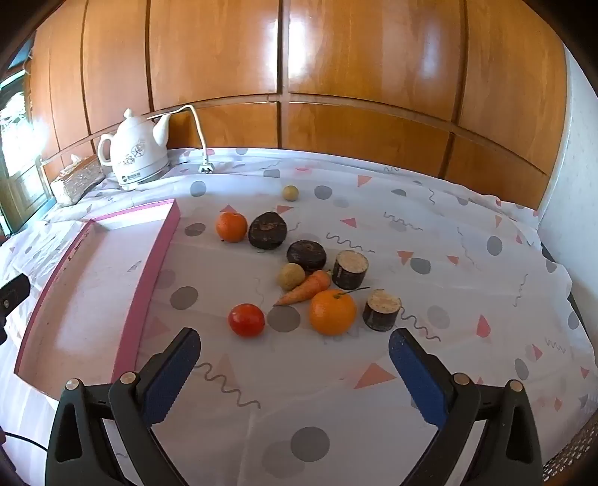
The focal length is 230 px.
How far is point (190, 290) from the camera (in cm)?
22.3
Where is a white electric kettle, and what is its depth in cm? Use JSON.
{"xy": [138, 145], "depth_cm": 38.2}
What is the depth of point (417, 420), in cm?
13.0
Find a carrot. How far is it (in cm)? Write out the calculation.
Position in the image: (318, 280)
Edge pixels: (288, 304), (328, 274)
Span in the image = sqrt((328 - 288)^2 + (304 - 274)^2) = 50 px
Real span: about 4.9 cm
Depth = focal length * real span / span in the image = 230 * 4.9 / 50 = 22.5 cm
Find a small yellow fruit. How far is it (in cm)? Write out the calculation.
Position in the image: (291, 276)
Edge pixels: (278, 284), (301, 267)
Span in the image = sqrt((301 - 278)^2 + (284 - 267)^2) = 29 px
Real span: about 2.8 cm
Depth = focal length * real span / span in the image = 230 * 2.8 / 29 = 22.2 cm
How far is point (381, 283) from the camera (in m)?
0.244
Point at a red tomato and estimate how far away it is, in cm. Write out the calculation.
Position in the image: (246, 319)
Edge pixels: (234, 307), (259, 333)
Span in the image = sqrt((259 - 234)^2 + (333 - 307)^2) = 36 px
Real span: about 3.0 cm
Depth = focal length * real span / span in the image = 230 * 3.0 / 36 = 19.2 cm
